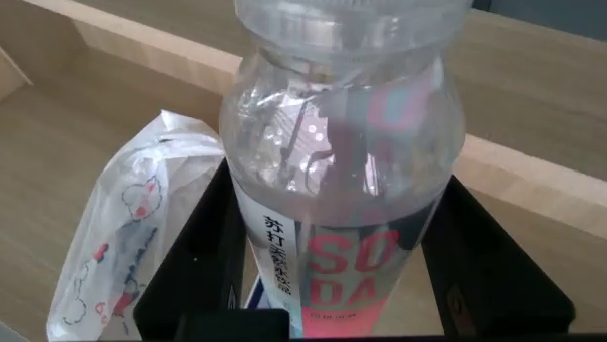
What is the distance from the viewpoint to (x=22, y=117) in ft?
1.970

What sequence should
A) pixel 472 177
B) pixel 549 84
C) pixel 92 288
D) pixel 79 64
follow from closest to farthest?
pixel 549 84 → pixel 92 288 → pixel 472 177 → pixel 79 64

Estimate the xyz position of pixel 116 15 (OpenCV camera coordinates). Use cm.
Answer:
(-20.7, -17.2, 35.4)

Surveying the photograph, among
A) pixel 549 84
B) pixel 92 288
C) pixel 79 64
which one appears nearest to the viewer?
pixel 549 84

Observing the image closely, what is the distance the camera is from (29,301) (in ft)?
1.422

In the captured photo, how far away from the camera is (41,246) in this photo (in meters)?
0.474

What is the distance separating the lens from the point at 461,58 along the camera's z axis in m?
0.328

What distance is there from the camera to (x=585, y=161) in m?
0.262

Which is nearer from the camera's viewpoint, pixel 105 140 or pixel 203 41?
pixel 203 41

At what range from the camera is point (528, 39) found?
1.161 feet

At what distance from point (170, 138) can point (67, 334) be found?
0.250 metres

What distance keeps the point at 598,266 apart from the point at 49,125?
37.06 inches

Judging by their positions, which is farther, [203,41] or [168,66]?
[168,66]

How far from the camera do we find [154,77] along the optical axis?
2.161ft

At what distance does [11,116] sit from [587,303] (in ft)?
3.287

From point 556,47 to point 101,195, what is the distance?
57.7cm

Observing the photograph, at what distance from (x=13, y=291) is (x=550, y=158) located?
2.122 feet

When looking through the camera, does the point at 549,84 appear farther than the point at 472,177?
No

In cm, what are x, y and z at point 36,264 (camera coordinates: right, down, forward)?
(-38.4, 13.4, 46.0)

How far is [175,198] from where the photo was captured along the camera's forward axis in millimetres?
497

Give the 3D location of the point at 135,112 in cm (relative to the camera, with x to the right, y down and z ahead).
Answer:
(-31.8, -11.0, 61.0)

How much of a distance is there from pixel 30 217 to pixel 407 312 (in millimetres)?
581

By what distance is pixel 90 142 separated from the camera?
1.881 feet
